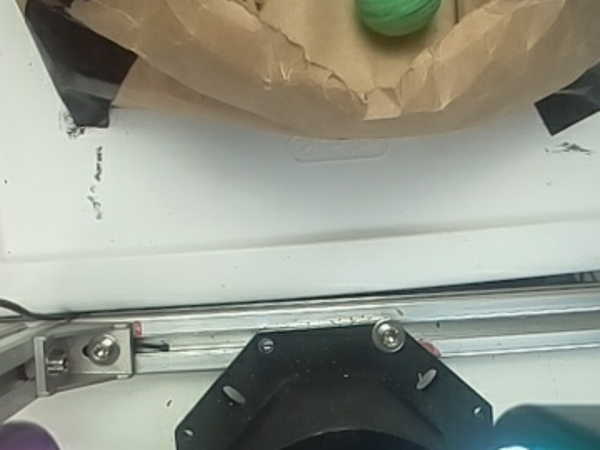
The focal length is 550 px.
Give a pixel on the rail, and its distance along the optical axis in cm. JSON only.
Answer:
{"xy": [200, 342], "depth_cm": 28.3}

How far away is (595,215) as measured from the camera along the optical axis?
0.282 m

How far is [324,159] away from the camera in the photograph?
11.27 inches

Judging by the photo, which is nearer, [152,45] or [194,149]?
[152,45]

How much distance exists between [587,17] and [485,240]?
0.127 m

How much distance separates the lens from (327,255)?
0.283 metres

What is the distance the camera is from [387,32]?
26.8cm

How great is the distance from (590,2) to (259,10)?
16.0cm

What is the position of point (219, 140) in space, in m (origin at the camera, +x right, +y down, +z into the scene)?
(-0.042, -0.044, 0.288)

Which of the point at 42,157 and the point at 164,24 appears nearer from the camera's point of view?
the point at 164,24

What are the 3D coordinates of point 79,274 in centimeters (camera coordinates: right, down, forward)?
(-11.7, 2.6, 28.4)

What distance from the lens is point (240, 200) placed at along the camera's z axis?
286 mm

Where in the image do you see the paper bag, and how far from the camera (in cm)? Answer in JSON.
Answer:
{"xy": [250, 57], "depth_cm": 16.2}

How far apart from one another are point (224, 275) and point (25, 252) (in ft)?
0.357

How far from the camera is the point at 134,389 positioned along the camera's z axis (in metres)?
0.284

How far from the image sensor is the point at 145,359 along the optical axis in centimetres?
28.2

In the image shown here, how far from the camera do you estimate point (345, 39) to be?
284 millimetres

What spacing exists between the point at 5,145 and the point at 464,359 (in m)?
0.268
